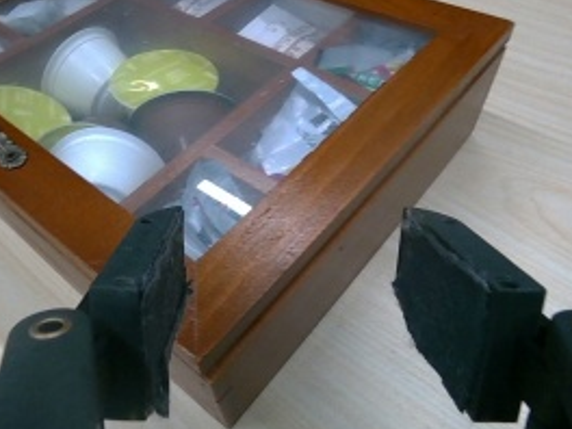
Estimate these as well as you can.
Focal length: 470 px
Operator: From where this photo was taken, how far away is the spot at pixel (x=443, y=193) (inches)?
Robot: Its depth is about 9.2 inches.
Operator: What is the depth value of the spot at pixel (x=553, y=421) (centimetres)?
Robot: Roughly 6.7 centimetres.
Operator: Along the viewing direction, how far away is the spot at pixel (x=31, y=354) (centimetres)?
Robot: Depth: 5.8 centimetres.
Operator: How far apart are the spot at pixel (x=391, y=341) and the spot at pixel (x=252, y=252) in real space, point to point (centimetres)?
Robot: The distance is about 7.9 centimetres.
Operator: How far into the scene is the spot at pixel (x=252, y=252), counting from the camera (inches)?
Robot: That's 5.4 inches.
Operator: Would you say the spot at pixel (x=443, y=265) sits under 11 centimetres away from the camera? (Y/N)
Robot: Y
